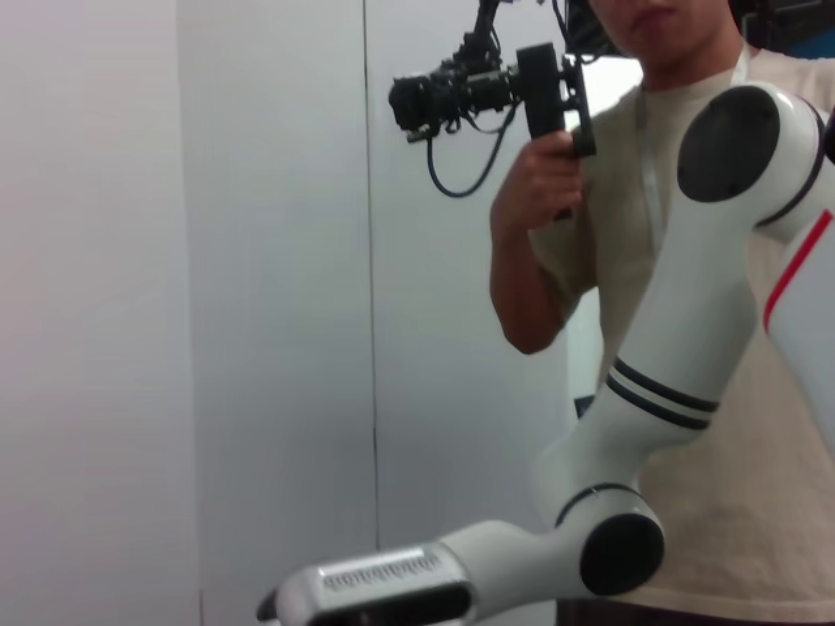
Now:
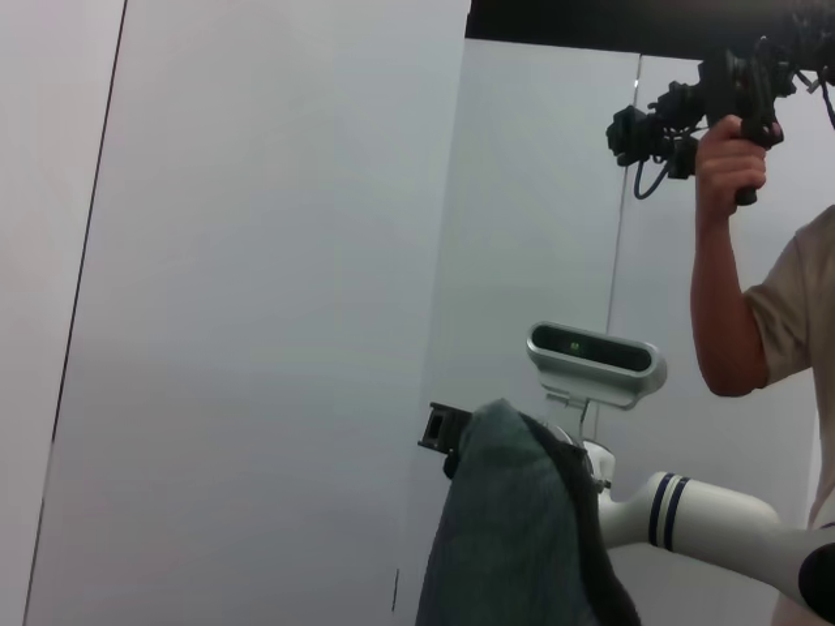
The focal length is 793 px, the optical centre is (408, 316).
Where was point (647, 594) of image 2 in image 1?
[440, 508]
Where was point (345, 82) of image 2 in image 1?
[28, 31]
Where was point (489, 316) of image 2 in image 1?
[247, 263]
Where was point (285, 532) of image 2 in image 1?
[56, 585]
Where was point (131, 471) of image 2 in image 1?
out of view
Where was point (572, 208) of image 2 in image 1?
[316, 135]
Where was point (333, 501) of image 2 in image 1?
[109, 536]
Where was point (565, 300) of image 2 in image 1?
[324, 235]
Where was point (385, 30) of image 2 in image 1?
out of view
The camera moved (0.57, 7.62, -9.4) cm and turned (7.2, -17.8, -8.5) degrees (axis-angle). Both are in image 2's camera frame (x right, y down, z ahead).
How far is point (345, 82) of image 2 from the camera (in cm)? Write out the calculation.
Same point in image 1: (28, 31)
Lens distortion: small
With the camera's turn undone = (28, 31) rotated by (-7.2, 17.8, 8.5) degrees = (340, 129)
Disparity in y = 129 - 82 = 47 px
Pixels from centre = 129 - 316 = -187 px
Depth = (focal length × move down - pixels from centre × move ahead) / disparity = (793 × 7.62 - (-187) × (-9.4)) / 47 = (6042.66 - 1757.8) / 47 = 4284.86 / 47 = 91.2 cm
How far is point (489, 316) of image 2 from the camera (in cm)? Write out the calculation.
Same point in image 1: (247, 263)
Lens distortion: small
With the camera's turn undone = (247, 263) rotated by (-7.2, 17.8, 8.5) degrees = (497, 359)
Disparity in y = 359 - 316 = 43 px
Pixels from centre = 359 - 316 = 43 px
Depth = (focal length × move down - pixels from centre × move ahead) / disparity = (793 × 7.62 - 43 × (-9.4)) / 43 = (6042.66 - (-404.2)) / 43 = 6446.86 / 43 = 149.9 cm
